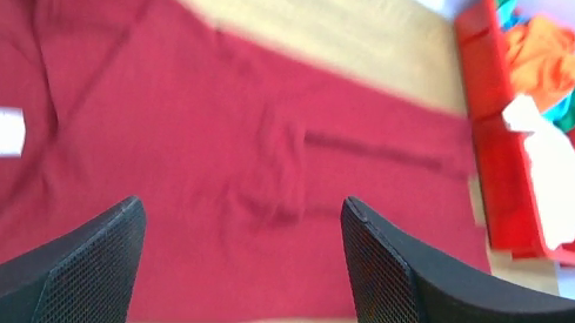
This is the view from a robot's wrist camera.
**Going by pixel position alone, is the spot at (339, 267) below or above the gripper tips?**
below

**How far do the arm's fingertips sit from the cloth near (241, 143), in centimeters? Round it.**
27

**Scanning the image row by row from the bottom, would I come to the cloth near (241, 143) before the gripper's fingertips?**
no

